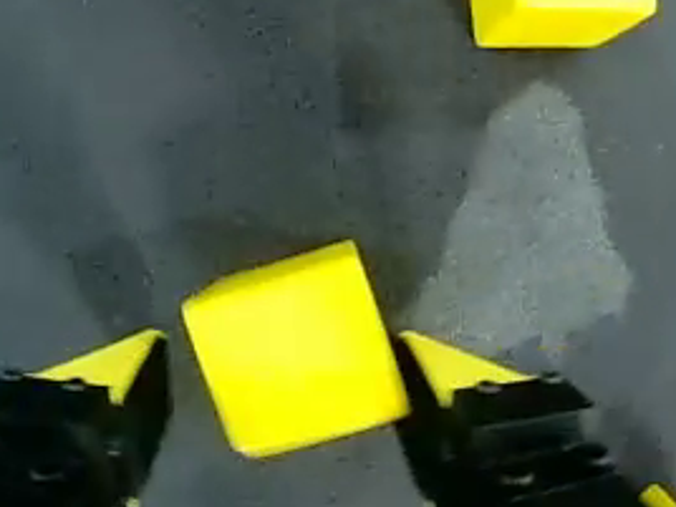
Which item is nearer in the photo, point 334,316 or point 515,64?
point 334,316

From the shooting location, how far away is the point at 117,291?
0.375 ft

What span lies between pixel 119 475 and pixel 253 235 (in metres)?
0.057

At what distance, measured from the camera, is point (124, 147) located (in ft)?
0.359

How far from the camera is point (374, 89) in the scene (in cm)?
10.8

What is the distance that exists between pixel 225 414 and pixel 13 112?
0.284 feet

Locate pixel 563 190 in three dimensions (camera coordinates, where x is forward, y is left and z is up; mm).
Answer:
(112, -51, 12)

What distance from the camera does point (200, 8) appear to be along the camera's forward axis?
0.345 ft

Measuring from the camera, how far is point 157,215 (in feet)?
0.367

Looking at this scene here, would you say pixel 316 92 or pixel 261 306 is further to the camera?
pixel 316 92

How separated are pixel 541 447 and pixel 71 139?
0.372ft

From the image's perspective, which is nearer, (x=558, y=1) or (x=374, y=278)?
(x=558, y=1)

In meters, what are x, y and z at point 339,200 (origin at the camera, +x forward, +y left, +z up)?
(0.111, 0.000, 0.011)

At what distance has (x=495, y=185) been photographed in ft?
0.366

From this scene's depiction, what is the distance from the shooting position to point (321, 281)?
8.5cm

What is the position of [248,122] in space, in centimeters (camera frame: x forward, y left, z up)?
(10.9, 1.9, 2.8)

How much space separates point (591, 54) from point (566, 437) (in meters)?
0.083

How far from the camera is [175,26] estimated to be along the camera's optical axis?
0.346ft

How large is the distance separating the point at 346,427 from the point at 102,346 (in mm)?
63

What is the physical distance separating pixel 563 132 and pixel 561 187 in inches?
0.49

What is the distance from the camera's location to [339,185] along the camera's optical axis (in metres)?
0.111
